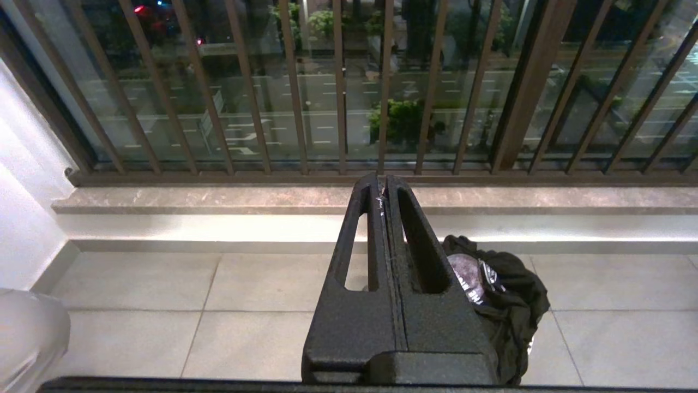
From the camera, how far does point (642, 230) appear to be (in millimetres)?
1247

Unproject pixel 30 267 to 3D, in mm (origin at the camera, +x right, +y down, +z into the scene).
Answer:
(-1075, 232, 1191)

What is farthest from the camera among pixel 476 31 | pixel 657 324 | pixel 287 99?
pixel 657 324

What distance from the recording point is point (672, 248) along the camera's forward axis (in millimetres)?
1290

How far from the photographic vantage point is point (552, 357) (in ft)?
3.506

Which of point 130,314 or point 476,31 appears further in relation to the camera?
point 130,314

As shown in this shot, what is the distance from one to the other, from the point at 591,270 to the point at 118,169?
1675mm

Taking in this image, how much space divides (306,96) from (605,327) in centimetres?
117.4

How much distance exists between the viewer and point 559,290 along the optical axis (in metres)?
1.218

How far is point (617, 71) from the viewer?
93.3cm

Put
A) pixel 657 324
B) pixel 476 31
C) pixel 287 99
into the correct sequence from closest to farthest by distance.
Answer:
pixel 476 31
pixel 287 99
pixel 657 324

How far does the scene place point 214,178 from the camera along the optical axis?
1184 millimetres

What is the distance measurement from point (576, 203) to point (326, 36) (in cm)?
92.9

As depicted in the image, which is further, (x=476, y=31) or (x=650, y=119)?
(x=650, y=119)

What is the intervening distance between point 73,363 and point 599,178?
69.00 inches

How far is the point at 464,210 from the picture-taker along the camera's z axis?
1156mm

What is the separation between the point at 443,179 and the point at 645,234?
30.48 inches

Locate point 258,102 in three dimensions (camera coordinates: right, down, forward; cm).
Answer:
(-26.2, -27.9, 102.9)

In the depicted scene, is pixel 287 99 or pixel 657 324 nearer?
pixel 287 99

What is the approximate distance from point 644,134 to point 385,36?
2.845ft

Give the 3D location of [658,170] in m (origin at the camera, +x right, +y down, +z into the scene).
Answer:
(1.007, -0.094, 1.155)

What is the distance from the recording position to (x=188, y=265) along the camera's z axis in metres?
1.315

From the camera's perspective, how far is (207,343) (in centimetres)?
112.0
